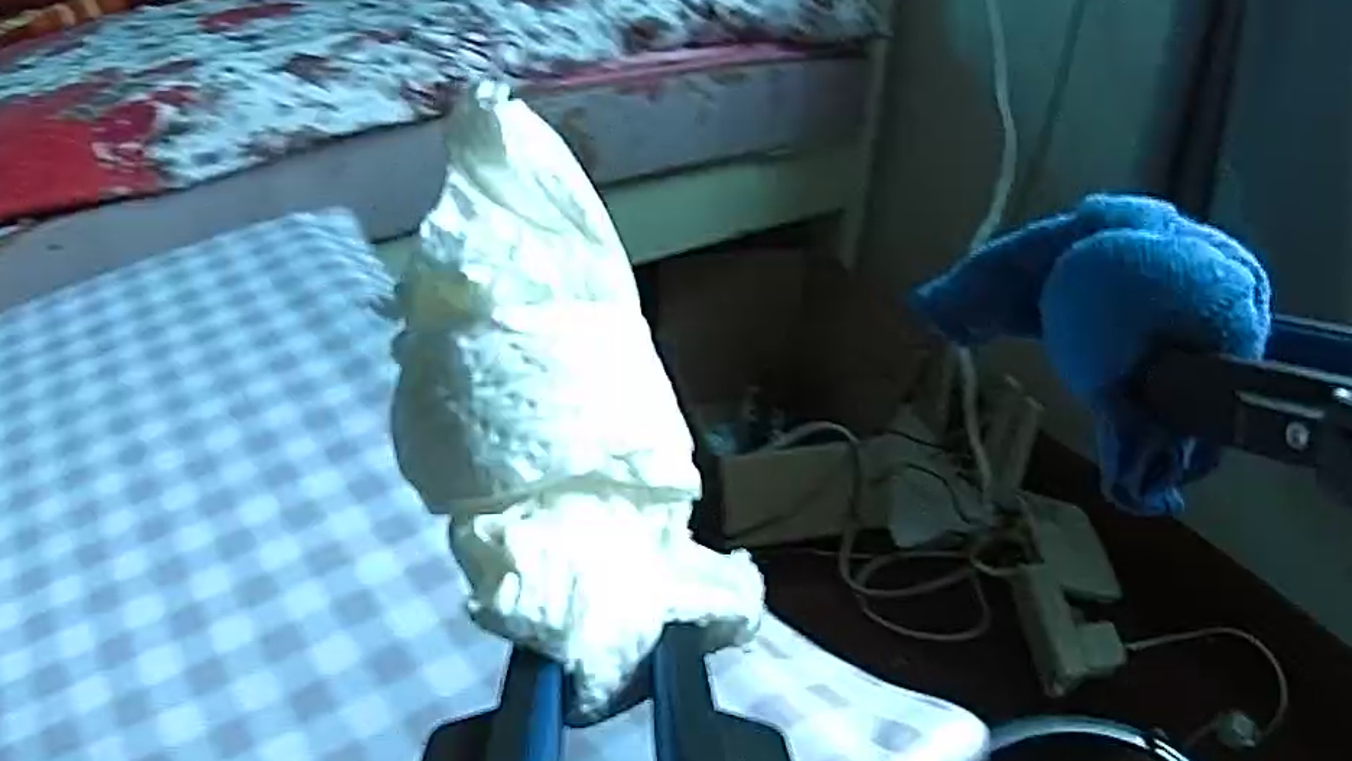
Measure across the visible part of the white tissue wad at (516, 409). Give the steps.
Real size ≈ 4.0 cm
Edge pixels: (398, 459), (655, 352)
Size in the image = √((655 - 398)² + (459 - 352)²) = 278 px
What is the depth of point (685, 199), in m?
0.903
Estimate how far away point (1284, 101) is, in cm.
48.8
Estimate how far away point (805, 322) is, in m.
1.108
